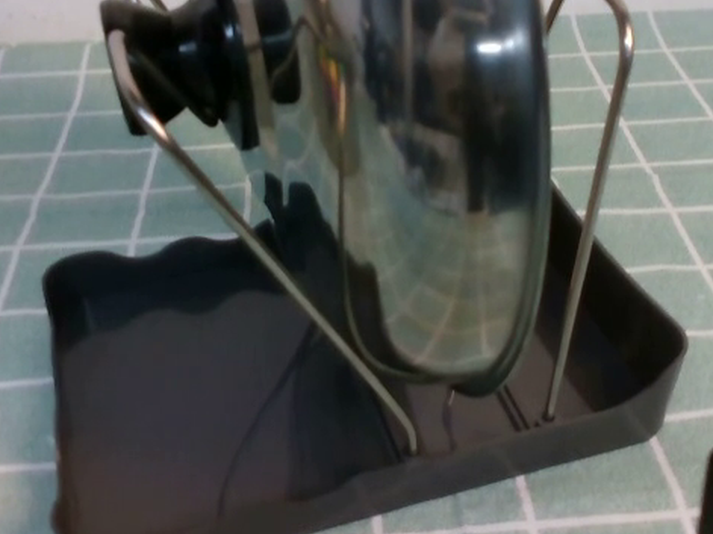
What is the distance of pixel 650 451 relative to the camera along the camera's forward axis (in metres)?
0.33

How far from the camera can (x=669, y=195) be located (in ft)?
1.47

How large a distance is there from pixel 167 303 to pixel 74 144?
13.9cm

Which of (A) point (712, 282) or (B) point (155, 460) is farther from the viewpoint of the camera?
(A) point (712, 282)

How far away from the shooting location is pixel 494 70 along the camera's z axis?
0.18 meters

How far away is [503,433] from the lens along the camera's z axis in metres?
0.33

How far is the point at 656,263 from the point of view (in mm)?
407

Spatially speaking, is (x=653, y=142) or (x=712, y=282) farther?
(x=653, y=142)

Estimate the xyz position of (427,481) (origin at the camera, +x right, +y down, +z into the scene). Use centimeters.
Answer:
(2.4, 7.2, 30.9)

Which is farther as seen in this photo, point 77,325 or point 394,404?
point 77,325

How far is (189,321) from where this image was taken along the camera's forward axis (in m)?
0.38

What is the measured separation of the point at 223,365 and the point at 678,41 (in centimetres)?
37.1

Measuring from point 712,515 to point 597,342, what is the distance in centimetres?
26.2

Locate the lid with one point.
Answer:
(438, 109)

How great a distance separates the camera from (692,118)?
1.639 ft

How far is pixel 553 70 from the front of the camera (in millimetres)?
542

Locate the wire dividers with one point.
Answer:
(600, 180)

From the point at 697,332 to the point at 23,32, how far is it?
429 mm

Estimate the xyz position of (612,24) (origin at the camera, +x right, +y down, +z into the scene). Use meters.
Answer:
(0.164, -0.155, 0.583)
